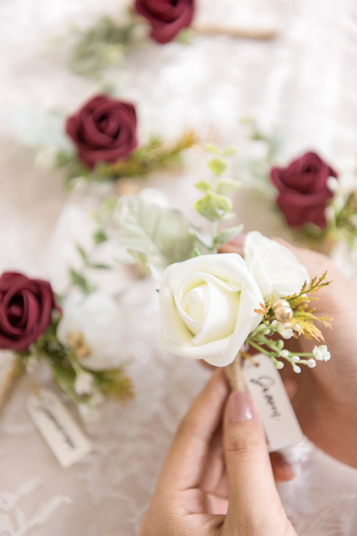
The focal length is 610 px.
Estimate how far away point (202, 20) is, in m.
0.460
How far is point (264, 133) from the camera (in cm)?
37.5
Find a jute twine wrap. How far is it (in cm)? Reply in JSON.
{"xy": [235, 32], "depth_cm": 45.0}
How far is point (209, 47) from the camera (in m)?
0.449
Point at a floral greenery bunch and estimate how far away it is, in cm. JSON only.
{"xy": [220, 281], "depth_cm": 22.4}
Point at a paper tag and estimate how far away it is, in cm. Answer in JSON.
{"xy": [272, 403], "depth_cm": 27.6}
